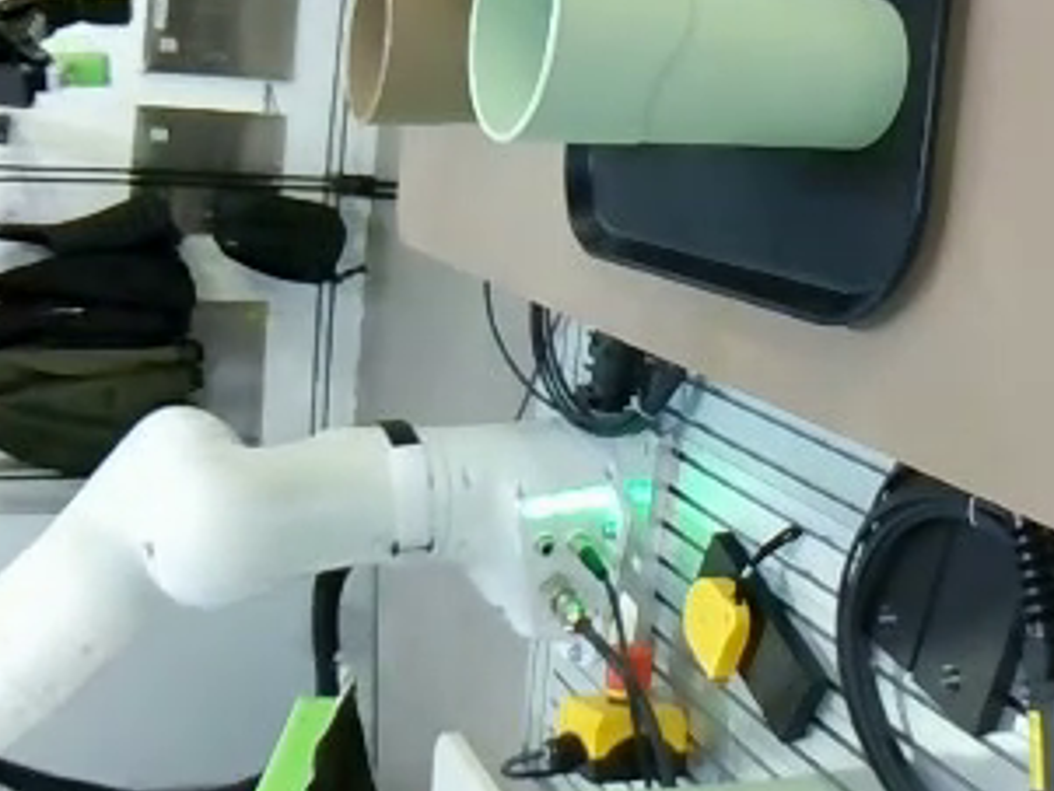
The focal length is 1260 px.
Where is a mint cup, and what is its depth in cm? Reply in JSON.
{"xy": [614, 36], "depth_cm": 42.2}
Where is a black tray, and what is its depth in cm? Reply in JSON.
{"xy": [807, 236], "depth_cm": 56.0}
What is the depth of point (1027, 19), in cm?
43.6
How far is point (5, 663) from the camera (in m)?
0.818
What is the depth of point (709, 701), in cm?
91.1
